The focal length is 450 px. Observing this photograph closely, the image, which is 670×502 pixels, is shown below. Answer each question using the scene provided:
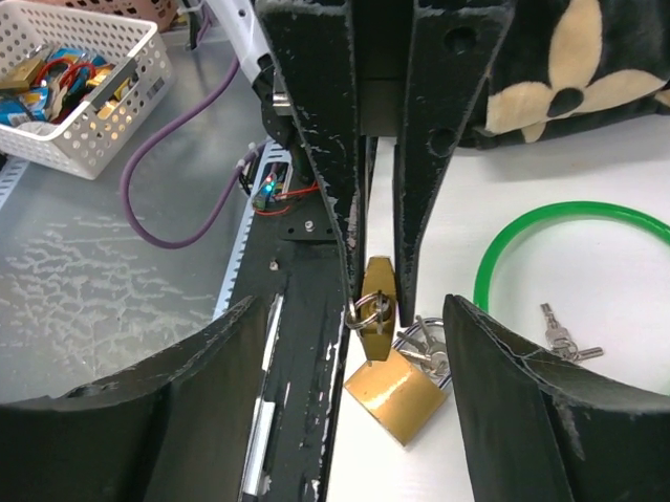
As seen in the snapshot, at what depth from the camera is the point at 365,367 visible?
14.38 inches

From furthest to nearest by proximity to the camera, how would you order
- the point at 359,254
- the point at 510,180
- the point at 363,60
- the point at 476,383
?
the point at 510,180 → the point at 359,254 → the point at 363,60 → the point at 476,383

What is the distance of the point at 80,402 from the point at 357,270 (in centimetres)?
10.6

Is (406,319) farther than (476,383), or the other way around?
(406,319)

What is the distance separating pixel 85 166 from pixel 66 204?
0.175 ft

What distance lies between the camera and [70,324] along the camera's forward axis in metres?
0.47

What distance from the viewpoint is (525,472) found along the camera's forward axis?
7.3 cm

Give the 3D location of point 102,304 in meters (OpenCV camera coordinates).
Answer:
(-0.236, 0.055, 0.473)

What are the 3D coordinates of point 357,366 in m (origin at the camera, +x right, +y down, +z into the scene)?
(0.019, 0.097, 0.382)

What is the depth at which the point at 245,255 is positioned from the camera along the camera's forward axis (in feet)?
1.52

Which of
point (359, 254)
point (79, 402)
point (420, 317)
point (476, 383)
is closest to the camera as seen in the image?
point (79, 402)

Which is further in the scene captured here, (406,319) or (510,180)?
(510,180)

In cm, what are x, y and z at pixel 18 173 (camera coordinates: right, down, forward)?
(-41.7, -10.2, 61.8)

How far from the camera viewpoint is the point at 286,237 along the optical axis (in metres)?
0.46

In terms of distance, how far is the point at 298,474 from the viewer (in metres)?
0.35

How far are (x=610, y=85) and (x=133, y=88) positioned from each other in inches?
20.96

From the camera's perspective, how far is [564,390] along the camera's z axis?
7.1cm

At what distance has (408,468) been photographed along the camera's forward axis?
13.07 inches

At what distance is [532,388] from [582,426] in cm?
1.8

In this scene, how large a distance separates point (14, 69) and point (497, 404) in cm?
83.7

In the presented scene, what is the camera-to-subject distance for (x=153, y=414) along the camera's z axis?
6.7 centimetres

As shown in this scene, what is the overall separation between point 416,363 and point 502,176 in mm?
212

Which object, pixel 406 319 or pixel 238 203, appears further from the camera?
pixel 238 203
